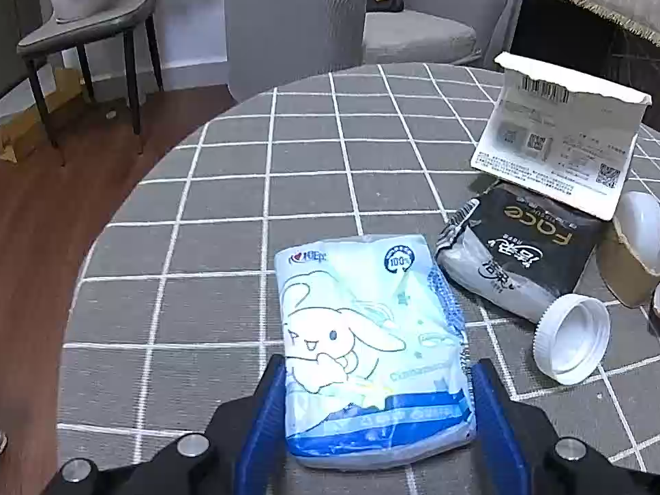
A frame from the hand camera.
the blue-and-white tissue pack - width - 2.2 in
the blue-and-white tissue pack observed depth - 4.8 in
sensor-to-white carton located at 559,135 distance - 7.3 in
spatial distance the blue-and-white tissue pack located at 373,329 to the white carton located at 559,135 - 5.4 in
